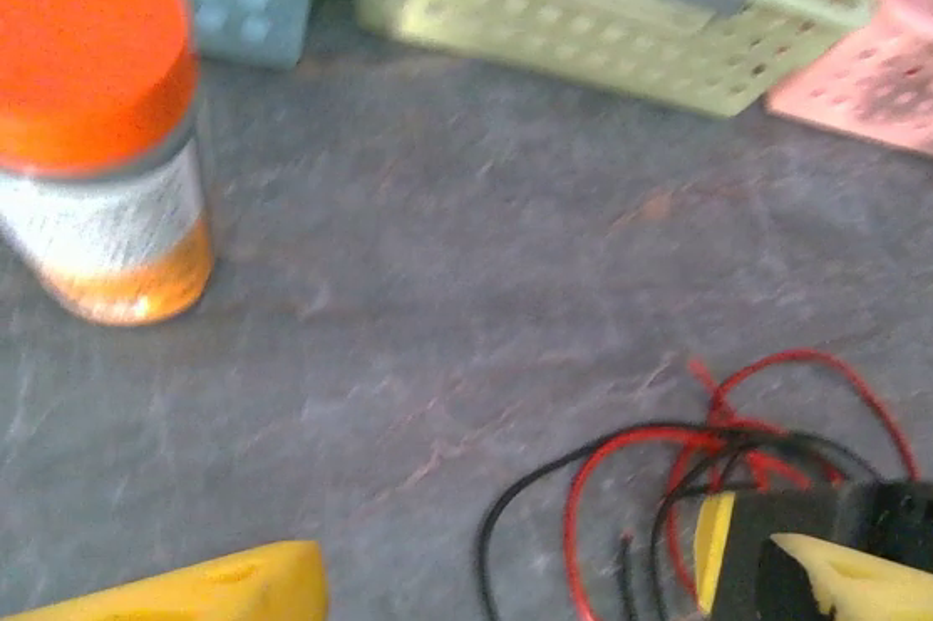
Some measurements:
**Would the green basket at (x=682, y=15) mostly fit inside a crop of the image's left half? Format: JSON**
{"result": "no"}

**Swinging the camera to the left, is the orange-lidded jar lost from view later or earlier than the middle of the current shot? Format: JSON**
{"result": "later"}

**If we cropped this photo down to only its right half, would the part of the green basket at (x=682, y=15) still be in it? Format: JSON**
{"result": "yes"}

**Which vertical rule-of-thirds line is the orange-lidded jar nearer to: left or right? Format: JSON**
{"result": "left"}

